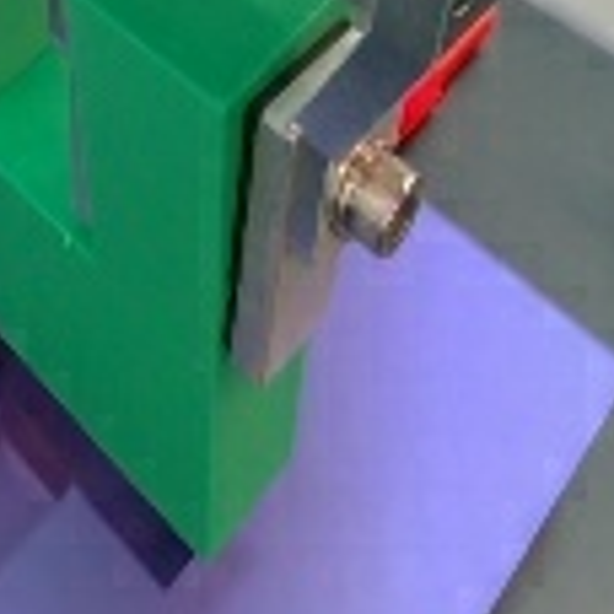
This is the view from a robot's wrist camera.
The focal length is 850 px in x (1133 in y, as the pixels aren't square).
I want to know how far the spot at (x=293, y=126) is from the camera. 113 mm
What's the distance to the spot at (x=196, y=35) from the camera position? 117 mm
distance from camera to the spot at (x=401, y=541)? 229 mm
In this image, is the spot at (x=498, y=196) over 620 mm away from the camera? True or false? false
